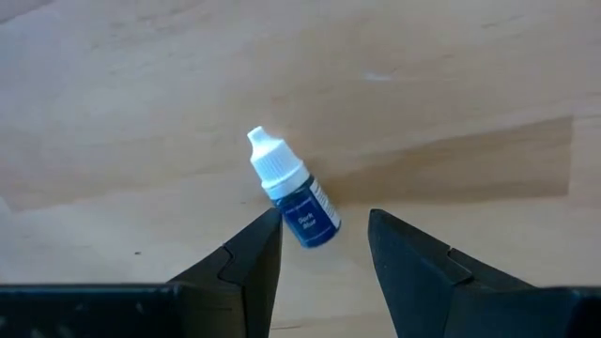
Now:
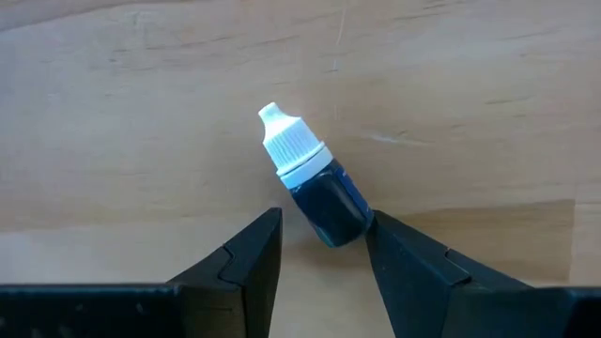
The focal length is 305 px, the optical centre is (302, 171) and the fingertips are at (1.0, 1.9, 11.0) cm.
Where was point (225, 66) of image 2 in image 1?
[218, 25]
